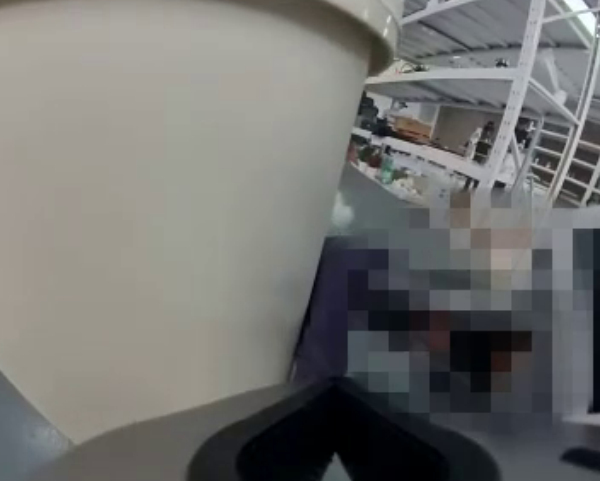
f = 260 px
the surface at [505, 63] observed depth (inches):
42
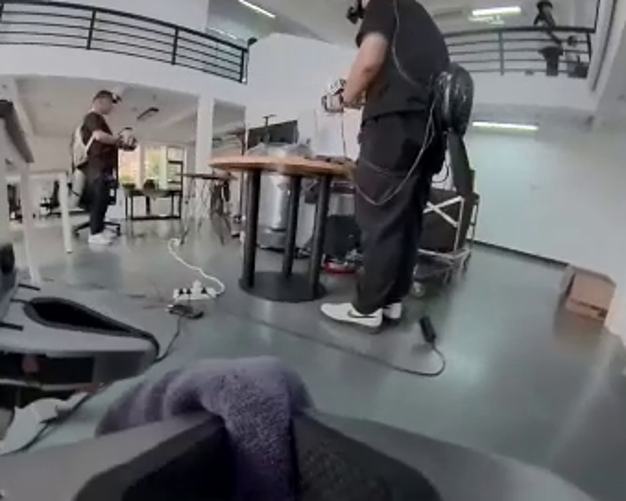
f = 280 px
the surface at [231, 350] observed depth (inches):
38
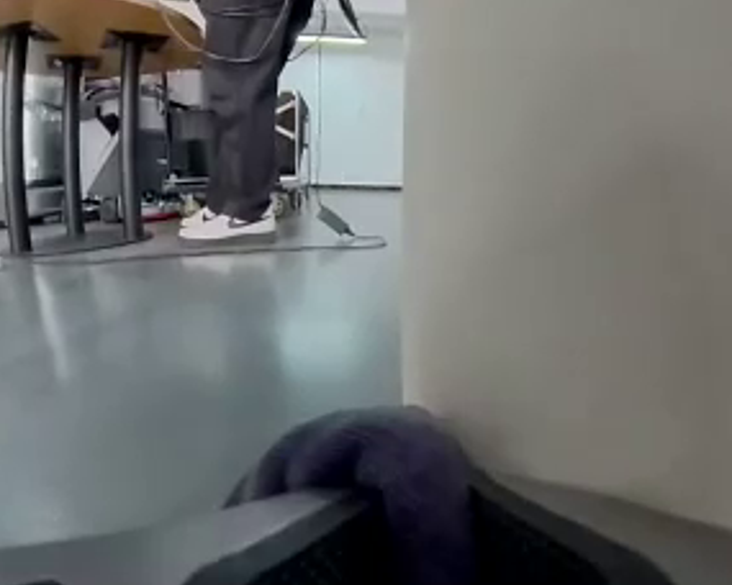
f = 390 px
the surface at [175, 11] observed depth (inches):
39
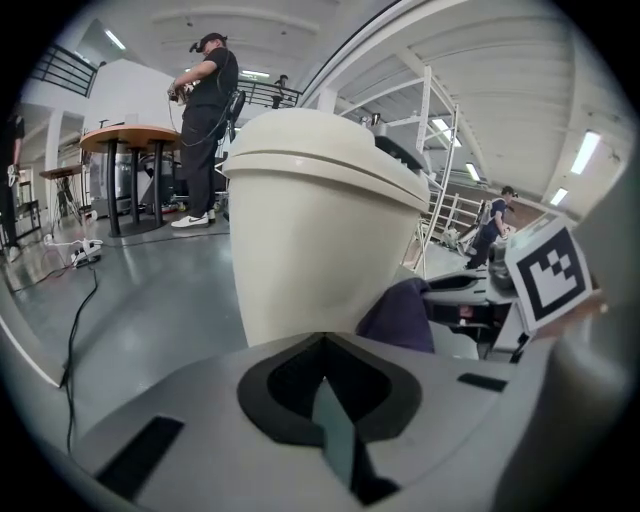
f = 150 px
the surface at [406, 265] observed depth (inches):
59
